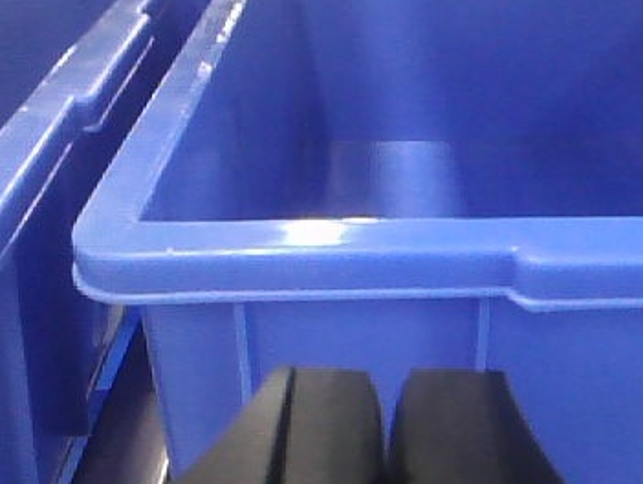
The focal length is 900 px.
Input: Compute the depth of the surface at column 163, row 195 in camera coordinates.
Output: About 0.281m.
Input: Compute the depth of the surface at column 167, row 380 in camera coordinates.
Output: About 0.267m.
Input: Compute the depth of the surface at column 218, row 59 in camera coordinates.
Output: About 0.375m.
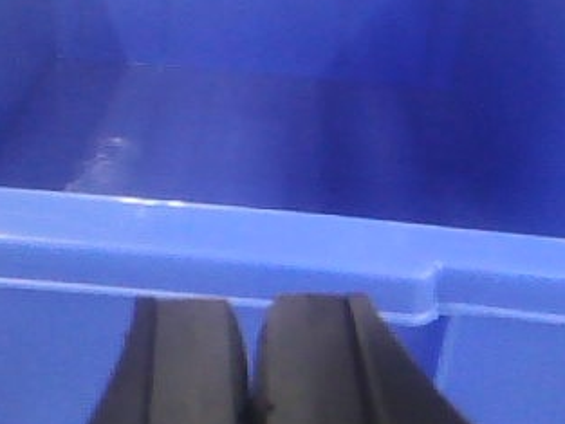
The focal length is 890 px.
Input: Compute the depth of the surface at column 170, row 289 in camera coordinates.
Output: About 0.232m.
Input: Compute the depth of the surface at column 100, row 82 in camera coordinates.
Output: About 0.658m.
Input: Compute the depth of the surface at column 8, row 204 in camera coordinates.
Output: About 0.239m.
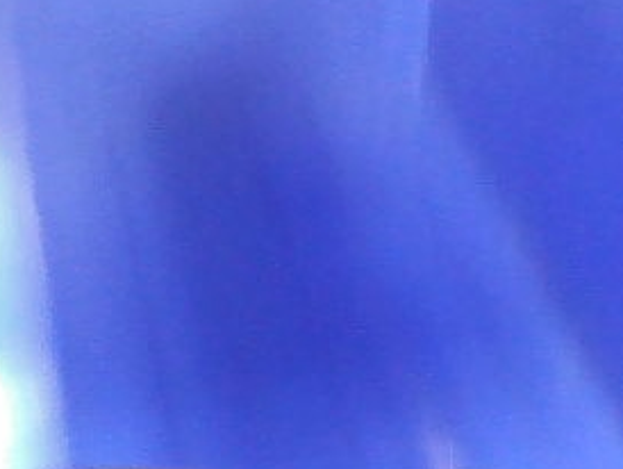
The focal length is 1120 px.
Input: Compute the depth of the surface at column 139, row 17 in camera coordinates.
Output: About 0.474m.
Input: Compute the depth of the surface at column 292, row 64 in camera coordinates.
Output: About 0.510m.
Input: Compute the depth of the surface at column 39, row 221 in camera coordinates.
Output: About 0.472m.
